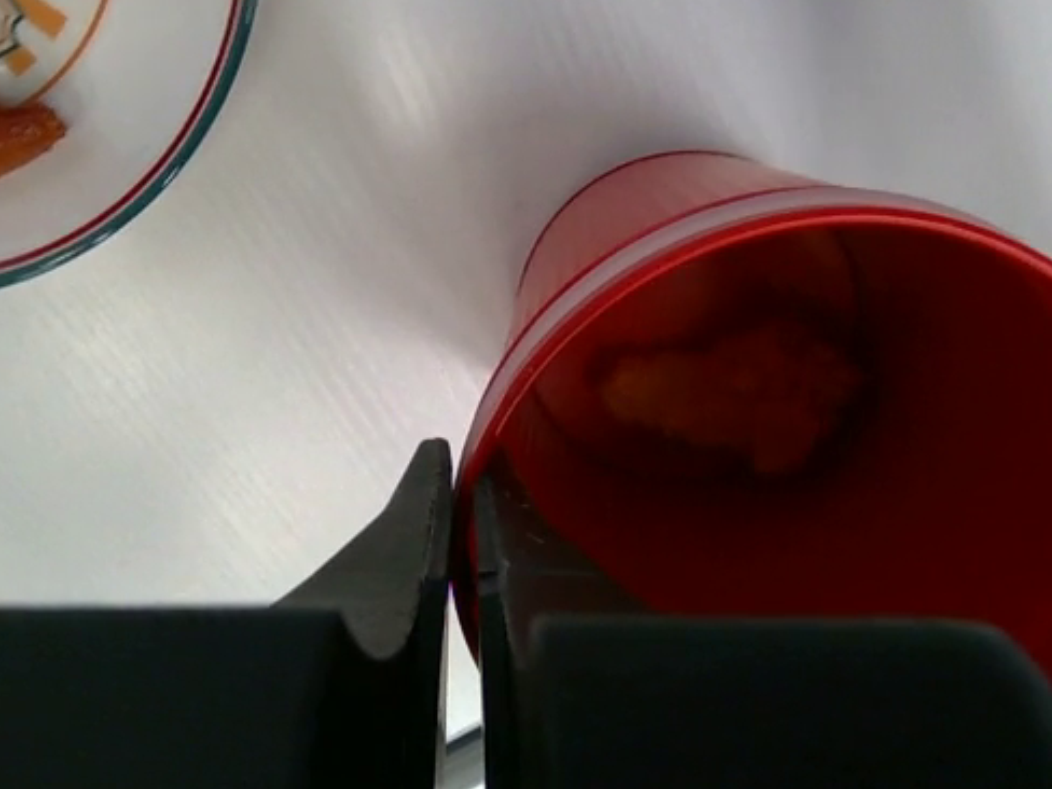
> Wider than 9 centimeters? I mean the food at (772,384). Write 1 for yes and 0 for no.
0
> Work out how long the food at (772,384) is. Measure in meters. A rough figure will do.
about 0.06 meters
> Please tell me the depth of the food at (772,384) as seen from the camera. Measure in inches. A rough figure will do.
about 9 inches
